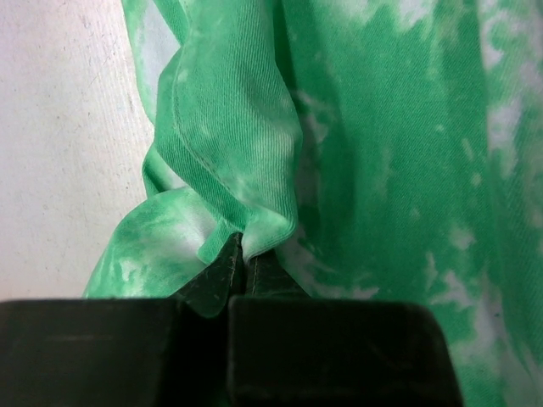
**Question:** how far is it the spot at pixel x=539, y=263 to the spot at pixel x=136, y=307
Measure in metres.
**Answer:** ~0.135 metres

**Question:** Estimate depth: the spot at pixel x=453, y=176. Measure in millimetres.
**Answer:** 122 millimetres, roughly.

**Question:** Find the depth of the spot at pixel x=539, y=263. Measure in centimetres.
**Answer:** Close to 11.4 centimetres.

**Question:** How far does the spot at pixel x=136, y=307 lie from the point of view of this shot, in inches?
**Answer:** The spot at pixel x=136, y=307 sits about 1.4 inches away.

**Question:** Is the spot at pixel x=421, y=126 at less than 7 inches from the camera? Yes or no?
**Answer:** Yes

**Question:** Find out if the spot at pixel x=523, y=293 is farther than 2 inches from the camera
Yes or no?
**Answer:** Yes

